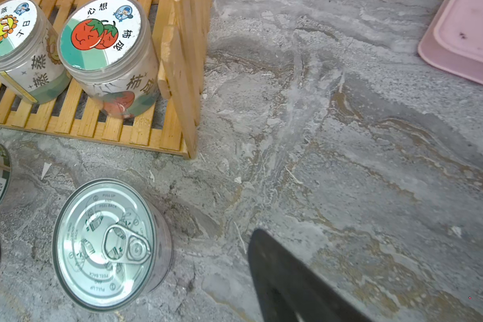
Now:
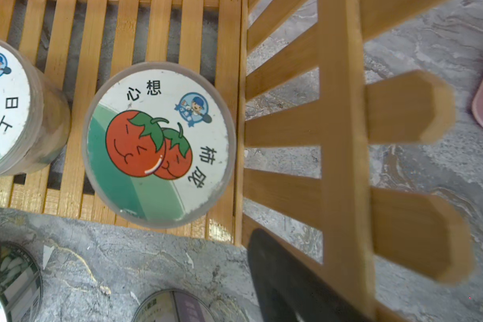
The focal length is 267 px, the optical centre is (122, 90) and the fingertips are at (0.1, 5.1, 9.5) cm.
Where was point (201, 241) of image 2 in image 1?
[161, 159]
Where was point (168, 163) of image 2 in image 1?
[103, 41]
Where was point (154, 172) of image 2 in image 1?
[95, 46]
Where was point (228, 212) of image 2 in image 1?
[177, 127]
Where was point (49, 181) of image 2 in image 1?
[52, 111]
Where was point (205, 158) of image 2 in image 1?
[125, 35]
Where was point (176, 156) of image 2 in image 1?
[109, 37]
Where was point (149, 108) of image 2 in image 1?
[98, 16]
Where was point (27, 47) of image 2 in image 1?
[55, 27]
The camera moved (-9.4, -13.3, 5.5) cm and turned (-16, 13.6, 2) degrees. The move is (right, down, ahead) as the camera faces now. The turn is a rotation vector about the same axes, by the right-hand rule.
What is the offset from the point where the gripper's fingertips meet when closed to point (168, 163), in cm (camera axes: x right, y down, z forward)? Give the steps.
In image 1: (103, 41)
Lens distortion: small
Without the rotation = (103, 41) rotated by (16, -13.6, -2) degrees = (28, -46)
Parallax in y = -46 − 163 = -209 px
Pixels from centre = -46 − 90 = -136 px
Depth = (focal length × move down − pixels from centre × move ahead) ÷ parallax = (267 × (-13.3) − (-136) × 5.5) ÷ (-209) = (-3551.1 − (-748)) ÷ (-209) = -2803.1 ÷ (-209) = 13.4 cm
Right of the camera ≈ 2.3 cm
Down from the camera ≈ 3.4 cm
Offset = (right, down, depth) − fingertips = (2.3, 3.4, 13.4) − (0.1, 5.1, 9.5) = (2.2, -1.7, 3.9) cm
Between the fingers? no
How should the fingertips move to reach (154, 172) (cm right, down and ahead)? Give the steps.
In image 1: (95, 46)
Lens distortion: small
Without the rotation = (95, 46) rotated by (16, -13.6, -2) degrees = (18, -40)
Parallax in y = -40 − 172 = -212 px
Pixels from centre = -40 − 90 = -130 px
Depth = (focal length × move down − pixels from centre × move ahead) ÷ parallax = (267 × (-13.3) − (-130) × 5.5) ÷ (-212) = (-3551.1 − (-715)) ÷ (-212) = -2836.1 ÷ (-212) = 13.4 cm
Right of the camera ≈ 1.6 cm
Down from the camera ≈ 3.9 cm
Offset = (right, down, depth) − fingertips = (1.6, 3.9, 13.4) − (0.1, 5.1, 9.5) = (1.5, -1.2, 3.9) cm
Between the fingers? no
